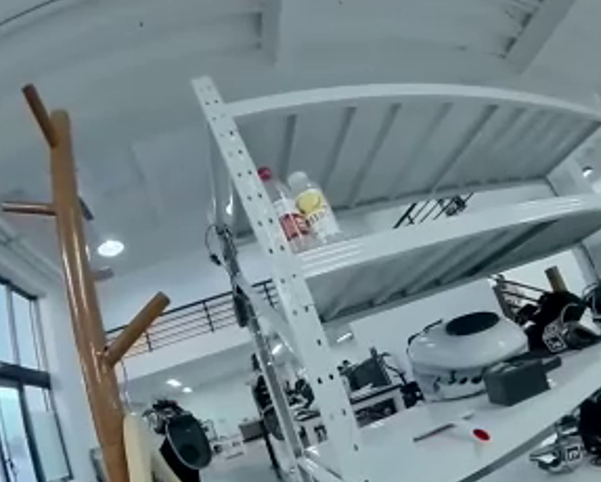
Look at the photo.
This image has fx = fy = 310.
Prompt: I want to know how far the rack seen at (x=80, y=288) is from point (x=503, y=344).
Response: They're about 103.7 cm apart.

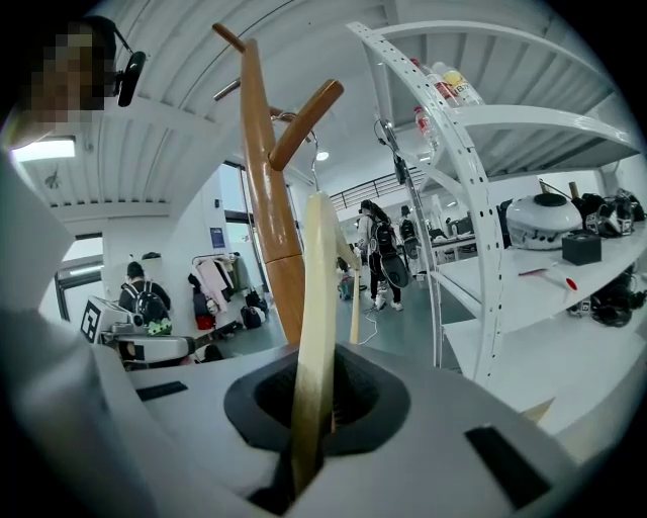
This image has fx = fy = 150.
Prompt: I want to know how far point (x=191, y=228) is from point (x=232, y=269).
Response: They're about 102.0 cm apart.

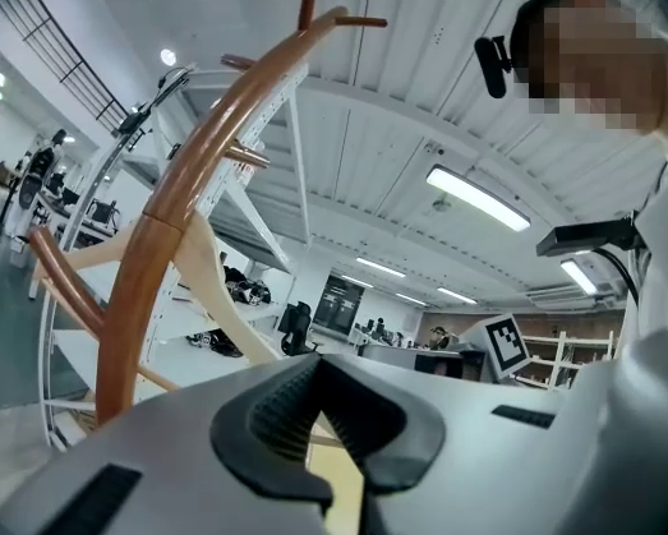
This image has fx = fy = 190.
Prompt: I want to know how far point (x=198, y=254) is from the rack seen at (x=148, y=271).
Response: They're about 4.1 cm apart.

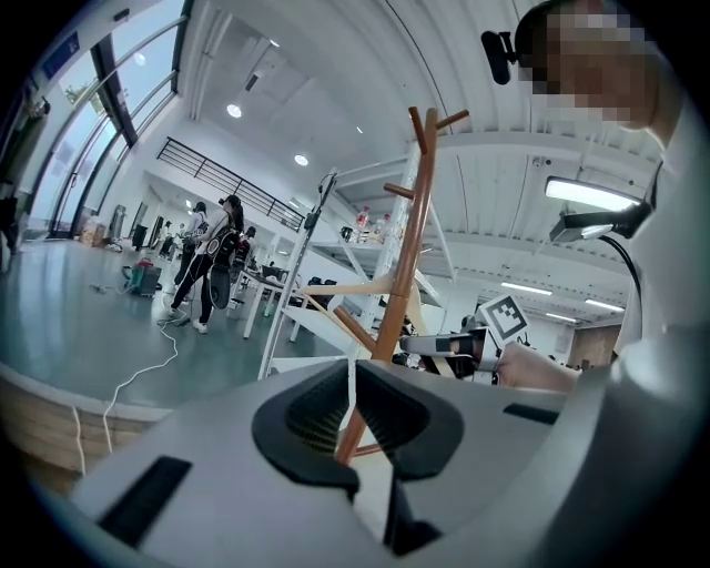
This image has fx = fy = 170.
Prompt: I want to know how far point (x=500, y=322) is from point (x=204, y=358).
Response: They're about 185.9 cm apart.

